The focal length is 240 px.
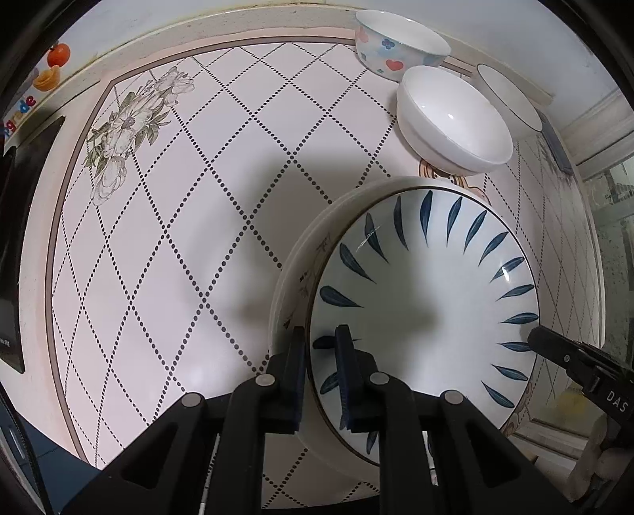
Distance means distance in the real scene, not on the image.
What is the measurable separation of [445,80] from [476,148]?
0.077 metres

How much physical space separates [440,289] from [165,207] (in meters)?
0.220

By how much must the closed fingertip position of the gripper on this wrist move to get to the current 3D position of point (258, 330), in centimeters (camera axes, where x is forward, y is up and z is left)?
(2.8, -0.8, 4.0)

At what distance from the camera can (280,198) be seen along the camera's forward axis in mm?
177

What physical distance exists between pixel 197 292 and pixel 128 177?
14.0cm

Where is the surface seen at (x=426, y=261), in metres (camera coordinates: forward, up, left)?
(0.155, 0.004, -0.075)

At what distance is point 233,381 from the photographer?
150 mm

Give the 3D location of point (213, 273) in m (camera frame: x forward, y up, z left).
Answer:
(0.162, -0.004, 0.074)

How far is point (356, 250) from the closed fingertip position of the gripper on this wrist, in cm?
4.9

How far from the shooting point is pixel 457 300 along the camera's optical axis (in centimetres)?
15.5

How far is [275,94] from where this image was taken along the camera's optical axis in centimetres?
19.7

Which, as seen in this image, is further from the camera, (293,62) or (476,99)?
(293,62)

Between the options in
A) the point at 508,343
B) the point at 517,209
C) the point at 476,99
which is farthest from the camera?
the point at 517,209

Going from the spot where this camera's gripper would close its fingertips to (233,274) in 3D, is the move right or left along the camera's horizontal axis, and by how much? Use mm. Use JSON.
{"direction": "left", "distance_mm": 58}

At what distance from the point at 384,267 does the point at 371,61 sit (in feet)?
0.797

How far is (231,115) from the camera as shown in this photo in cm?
18.8

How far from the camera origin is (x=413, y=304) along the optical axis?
0.152 metres

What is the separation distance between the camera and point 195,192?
172 millimetres

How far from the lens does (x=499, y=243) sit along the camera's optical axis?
0.147 metres

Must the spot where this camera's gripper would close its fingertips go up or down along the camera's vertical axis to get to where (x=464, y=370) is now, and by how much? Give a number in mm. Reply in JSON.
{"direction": "down", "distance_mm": 40}

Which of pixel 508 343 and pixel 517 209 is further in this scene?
pixel 517 209

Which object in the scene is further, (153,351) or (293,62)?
(293,62)

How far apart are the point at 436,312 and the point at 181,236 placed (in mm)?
194

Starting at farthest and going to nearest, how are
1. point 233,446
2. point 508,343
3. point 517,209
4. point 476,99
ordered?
point 517,209, point 476,99, point 508,343, point 233,446

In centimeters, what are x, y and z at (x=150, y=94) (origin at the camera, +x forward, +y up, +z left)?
(18.9, 21.6, 20.8)

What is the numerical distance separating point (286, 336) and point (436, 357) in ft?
0.352

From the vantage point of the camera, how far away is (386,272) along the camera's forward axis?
5.85 inches
